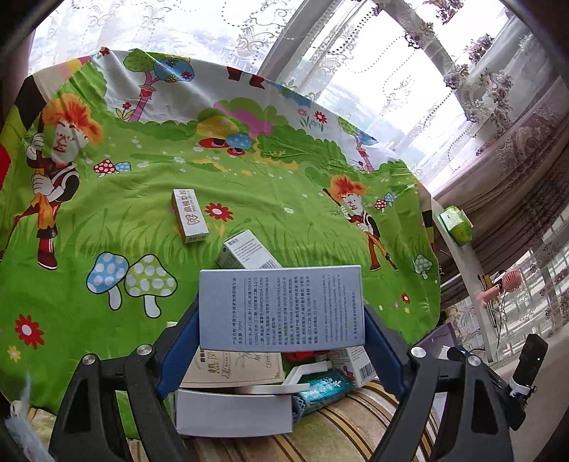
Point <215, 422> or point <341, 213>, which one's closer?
Point <215, 422>
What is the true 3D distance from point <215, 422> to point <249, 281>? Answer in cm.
Approx. 10.4 cm
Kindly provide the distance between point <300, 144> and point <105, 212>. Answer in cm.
Approx. 43.7 cm
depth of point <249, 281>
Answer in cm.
Approx. 10.2 cm
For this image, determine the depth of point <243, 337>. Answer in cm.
Approx. 9.5 cm
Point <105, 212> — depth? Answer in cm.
Approx. 20.5 cm
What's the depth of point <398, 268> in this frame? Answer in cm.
Approx. 45.9 cm
